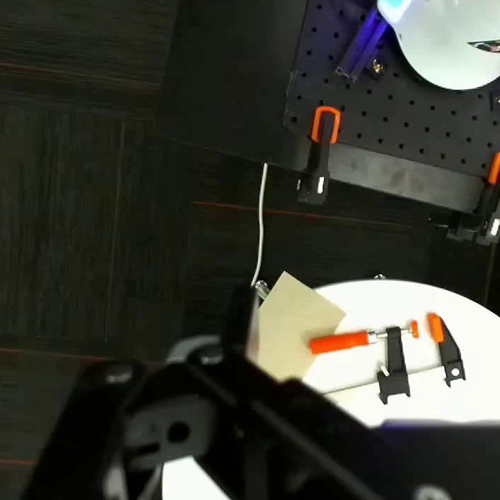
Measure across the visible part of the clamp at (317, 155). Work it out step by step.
Real size ≈ 11.0 cm
Opposite edges: (309, 202), (327, 106)
Size in the image = √((327 - 309)² + (202 - 106)²) = 98 px
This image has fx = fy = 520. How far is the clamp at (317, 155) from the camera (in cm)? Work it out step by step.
Distance = focal length × real size / size in the image = 520 × 11.0 / 98 = 58.4 cm
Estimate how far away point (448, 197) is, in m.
0.63
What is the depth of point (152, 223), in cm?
140.4
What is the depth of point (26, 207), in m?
1.38
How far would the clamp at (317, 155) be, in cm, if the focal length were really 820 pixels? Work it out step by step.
Distance = focal length × real size / size in the image = 820 × 11.0 / 98 = 92.0 cm
